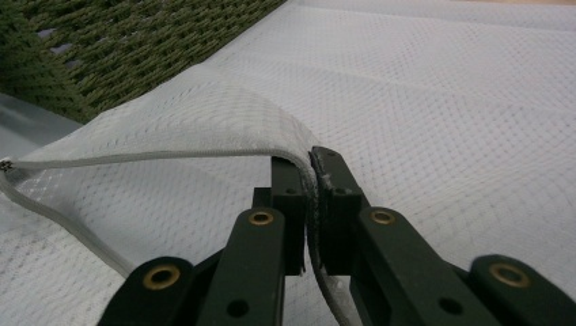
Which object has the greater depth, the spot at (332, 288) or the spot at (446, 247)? spot at (446, 247)
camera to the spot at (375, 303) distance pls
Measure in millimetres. 66
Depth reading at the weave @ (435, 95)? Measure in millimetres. 227
